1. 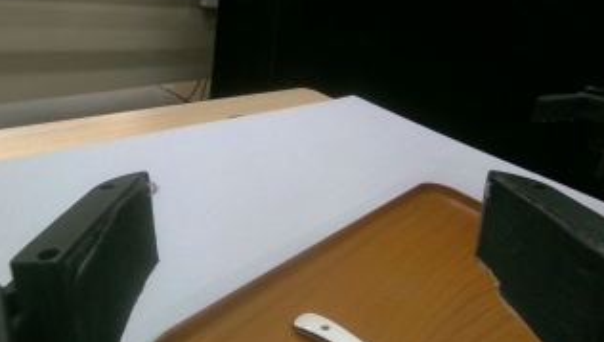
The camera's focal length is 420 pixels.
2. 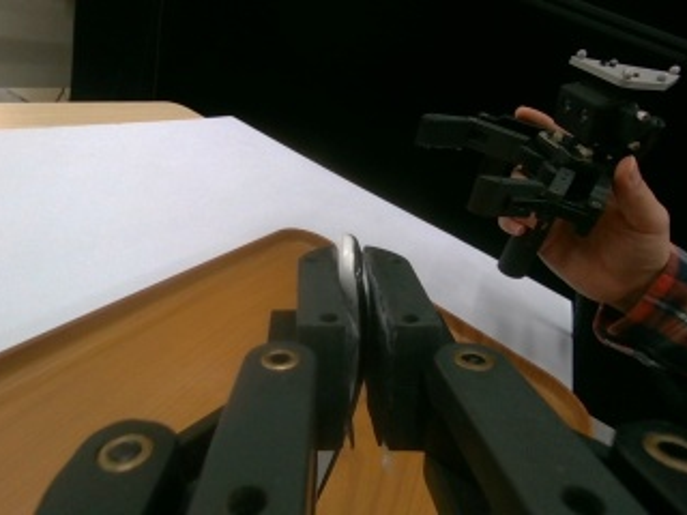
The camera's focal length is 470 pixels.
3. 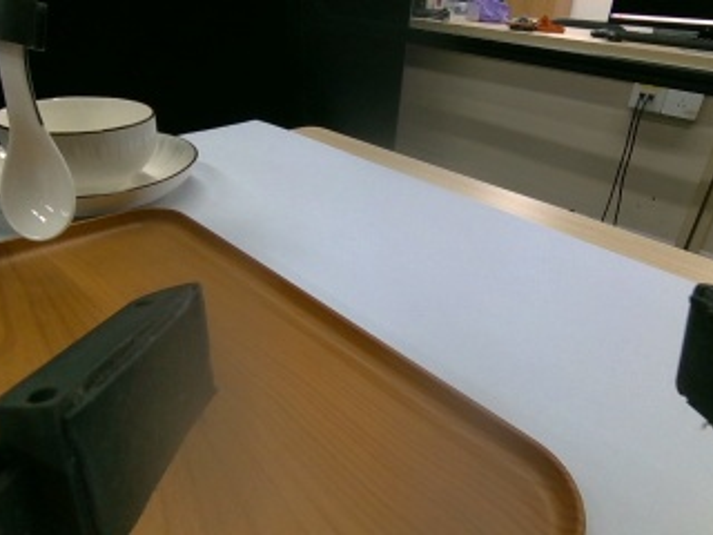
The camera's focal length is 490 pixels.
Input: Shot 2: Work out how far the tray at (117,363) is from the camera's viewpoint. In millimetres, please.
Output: Around 218 millimeters.
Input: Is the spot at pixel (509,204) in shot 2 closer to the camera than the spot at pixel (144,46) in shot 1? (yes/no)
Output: Yes.
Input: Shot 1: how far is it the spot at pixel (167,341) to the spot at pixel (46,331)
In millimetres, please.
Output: Around 167 millimeters.
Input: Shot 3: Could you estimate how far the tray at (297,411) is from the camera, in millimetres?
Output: Around 232 millimeters.
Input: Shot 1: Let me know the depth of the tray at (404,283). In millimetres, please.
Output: Around 313 millimeters.
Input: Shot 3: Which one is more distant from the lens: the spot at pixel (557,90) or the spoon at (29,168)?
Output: The spot at pixel (557,90).
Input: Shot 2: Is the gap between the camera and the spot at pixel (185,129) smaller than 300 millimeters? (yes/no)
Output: No.
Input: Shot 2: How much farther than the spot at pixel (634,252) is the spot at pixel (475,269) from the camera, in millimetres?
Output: Around 170 millimeters.
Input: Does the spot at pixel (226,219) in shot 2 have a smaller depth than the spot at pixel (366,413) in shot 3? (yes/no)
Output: No.
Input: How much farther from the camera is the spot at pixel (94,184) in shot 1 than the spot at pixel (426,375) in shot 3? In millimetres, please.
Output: 90 millimeters.
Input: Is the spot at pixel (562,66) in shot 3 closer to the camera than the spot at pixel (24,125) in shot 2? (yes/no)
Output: No.
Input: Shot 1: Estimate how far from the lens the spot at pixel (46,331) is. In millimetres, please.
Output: Around 62 millimeters.
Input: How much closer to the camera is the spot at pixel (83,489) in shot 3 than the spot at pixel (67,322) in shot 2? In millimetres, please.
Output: 157 millimeters.
